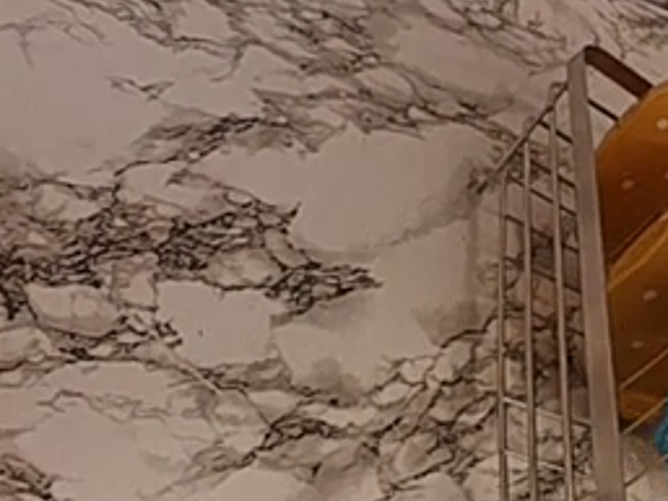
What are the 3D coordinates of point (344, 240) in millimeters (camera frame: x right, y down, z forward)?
(6, -5, 457)

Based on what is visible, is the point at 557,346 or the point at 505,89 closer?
the point at 557,346

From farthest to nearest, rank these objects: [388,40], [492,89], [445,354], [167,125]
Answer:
[492,89] → [388,40] → [445,354] → [167,125]

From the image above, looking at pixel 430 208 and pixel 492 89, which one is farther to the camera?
pixel 492 89

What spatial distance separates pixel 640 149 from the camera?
48.5 cm

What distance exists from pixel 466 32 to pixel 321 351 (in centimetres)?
31.0

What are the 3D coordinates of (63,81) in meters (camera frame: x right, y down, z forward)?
(-0.131, -0.077, 0.404)

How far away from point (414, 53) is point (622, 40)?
299 millimetres

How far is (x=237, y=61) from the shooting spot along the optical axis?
475 millimetres

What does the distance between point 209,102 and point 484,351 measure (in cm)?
19.8

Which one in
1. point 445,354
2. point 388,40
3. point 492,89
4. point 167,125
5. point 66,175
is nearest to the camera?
point 66,175

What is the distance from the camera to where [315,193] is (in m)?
0.46

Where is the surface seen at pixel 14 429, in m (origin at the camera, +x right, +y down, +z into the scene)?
(-0.122, 0.068, 0.315)

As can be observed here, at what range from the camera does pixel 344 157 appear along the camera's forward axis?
1.599ft

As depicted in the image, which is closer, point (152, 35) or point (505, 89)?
point (152, 35)

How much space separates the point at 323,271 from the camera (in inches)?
17.27

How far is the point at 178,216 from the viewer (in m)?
0.41

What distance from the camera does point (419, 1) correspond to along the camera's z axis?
23.88 inches

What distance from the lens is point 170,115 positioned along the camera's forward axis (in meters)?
0.43

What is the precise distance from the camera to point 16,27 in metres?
0.40

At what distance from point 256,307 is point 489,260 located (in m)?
0.17

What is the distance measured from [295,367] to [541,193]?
245 millimetres

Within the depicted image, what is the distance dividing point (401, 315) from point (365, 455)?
8.5 cm
